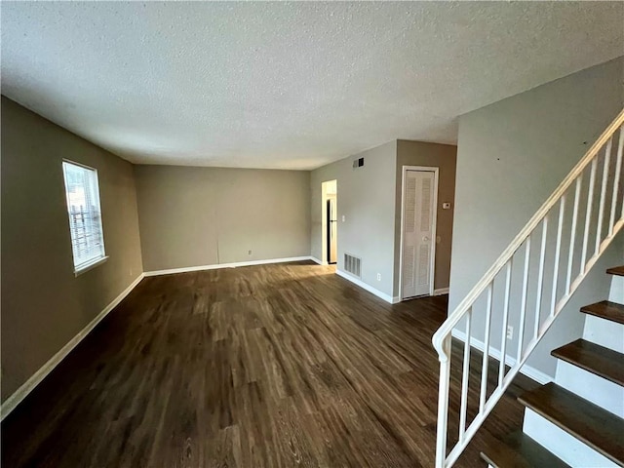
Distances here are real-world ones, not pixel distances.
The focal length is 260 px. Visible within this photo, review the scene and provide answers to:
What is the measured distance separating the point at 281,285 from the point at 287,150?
2.46 m

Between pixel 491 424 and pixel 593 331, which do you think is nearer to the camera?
pixel 593 331

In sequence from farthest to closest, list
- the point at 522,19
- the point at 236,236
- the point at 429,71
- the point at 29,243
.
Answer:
the point at 236,236 → the point at 29,243 → the point at 429,71 → the point at 522,19

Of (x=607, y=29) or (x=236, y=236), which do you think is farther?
(x=236, y=236)

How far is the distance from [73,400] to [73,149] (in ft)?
8.84

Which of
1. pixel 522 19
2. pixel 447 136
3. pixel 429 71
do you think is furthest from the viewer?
pixel 447 136

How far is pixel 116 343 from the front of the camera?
295cm

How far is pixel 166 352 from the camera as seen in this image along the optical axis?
2.78 metres

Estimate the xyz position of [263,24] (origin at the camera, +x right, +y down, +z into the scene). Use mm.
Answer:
(-241, -1044, 1317)

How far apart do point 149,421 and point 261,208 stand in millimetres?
5197

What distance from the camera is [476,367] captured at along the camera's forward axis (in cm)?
246

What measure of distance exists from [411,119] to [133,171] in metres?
5.45

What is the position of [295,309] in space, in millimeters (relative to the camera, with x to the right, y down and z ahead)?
(-236, 1108, 3869)

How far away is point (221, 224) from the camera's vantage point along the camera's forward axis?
6359 millimetres

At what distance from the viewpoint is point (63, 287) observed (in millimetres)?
2742

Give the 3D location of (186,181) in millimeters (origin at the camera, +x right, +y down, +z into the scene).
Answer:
(-2826, -1176, 5949)

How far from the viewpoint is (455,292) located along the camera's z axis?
2988 millimetres

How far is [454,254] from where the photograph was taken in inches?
117

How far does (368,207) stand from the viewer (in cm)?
454

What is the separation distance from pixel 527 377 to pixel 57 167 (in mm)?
4962

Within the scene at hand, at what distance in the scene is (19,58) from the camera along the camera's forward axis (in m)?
1.56

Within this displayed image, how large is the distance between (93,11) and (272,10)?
0.81 meters

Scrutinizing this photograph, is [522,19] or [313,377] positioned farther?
[313,377]
